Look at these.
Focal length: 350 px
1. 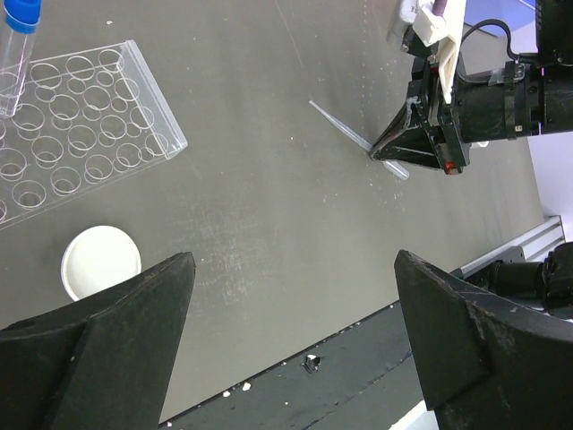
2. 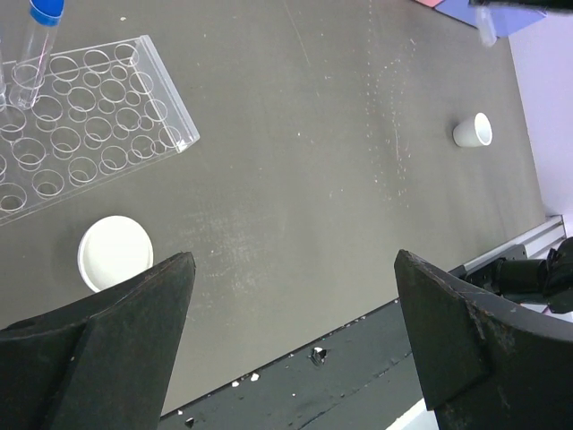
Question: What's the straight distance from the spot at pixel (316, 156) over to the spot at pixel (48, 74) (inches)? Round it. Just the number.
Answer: 9

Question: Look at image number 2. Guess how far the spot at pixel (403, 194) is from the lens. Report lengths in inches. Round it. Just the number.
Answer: 17

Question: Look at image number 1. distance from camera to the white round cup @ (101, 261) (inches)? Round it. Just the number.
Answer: 9

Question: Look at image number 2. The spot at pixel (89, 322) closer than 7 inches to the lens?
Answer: Yes

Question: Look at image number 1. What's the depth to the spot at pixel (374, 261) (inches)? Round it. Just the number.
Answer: 15

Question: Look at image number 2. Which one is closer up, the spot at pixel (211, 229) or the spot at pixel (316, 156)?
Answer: spot at pixel (211, 229)

